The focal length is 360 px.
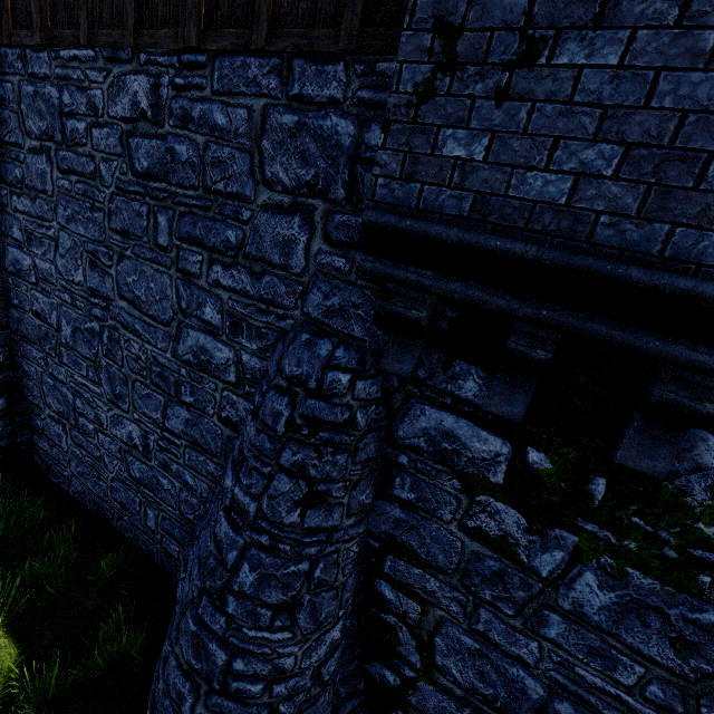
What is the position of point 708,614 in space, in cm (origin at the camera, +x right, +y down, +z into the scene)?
(275, 201, 279)

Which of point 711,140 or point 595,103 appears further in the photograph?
point 595,103

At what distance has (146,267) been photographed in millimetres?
5066

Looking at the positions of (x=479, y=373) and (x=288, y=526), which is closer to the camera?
(x=479, y=373)

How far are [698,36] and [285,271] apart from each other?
3436mm

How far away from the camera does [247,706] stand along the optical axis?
3586 mm

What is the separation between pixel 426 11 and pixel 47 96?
19.8 feet

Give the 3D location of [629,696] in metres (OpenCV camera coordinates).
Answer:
(2.44, 3.03, 3.19)

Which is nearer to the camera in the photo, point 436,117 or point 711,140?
point 711,140

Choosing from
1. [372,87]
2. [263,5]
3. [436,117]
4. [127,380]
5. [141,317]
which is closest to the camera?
[436,117]

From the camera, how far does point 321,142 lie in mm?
3488

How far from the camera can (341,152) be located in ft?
11.2

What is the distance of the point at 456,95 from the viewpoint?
2.46 metres

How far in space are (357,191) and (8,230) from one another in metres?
7.33

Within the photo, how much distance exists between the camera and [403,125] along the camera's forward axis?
266 centimetres

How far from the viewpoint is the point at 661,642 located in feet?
9.78

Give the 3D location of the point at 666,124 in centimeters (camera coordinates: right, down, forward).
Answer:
(174, -131, 201)

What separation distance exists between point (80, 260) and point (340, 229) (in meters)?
4.85

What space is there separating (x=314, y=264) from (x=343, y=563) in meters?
3.17

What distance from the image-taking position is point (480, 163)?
2.47 meters

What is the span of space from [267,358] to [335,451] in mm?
1540

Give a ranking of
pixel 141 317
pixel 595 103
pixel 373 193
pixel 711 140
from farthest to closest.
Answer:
pixel 141 317 > pixel 373 193 > pixel 595 103 > pixel 711 140

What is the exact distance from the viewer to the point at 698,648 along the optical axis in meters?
2.87
